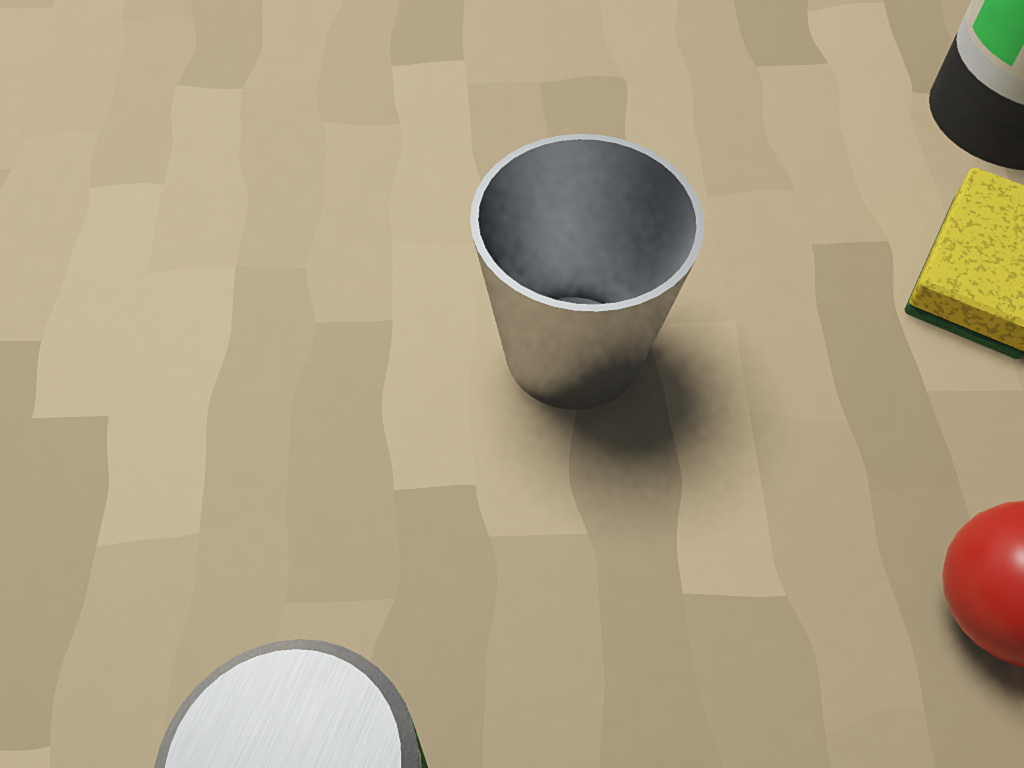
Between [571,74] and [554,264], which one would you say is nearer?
[554,264]

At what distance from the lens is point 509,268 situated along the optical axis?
1.410 feet

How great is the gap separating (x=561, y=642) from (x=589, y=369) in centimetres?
10.8

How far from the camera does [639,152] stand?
39.7 centimetres

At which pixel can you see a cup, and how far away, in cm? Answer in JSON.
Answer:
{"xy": [583, 252], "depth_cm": 44.5}

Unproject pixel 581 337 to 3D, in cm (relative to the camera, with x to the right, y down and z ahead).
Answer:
(2.6, -1.8, 37.3)

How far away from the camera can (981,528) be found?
1.188 feet

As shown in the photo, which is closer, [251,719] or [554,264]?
[251,719]

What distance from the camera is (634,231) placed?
0.42 meters

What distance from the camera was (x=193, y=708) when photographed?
25.0cm

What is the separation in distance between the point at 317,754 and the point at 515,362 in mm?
212

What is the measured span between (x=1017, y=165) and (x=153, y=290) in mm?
444

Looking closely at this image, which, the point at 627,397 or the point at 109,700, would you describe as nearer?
the point at 109,700

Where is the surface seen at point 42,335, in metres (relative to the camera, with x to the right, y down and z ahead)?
(-0.218, -0.023, 0.459)

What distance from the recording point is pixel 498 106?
1.777 ft

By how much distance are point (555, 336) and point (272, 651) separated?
167 millimetres

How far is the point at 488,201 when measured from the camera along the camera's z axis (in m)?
0.39

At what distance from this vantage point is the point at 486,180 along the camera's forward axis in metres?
0.39
